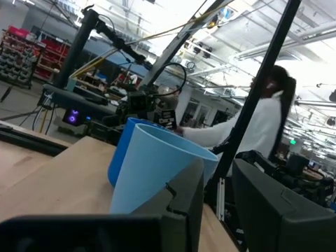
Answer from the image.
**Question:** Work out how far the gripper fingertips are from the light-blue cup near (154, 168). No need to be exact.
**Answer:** ~2 in

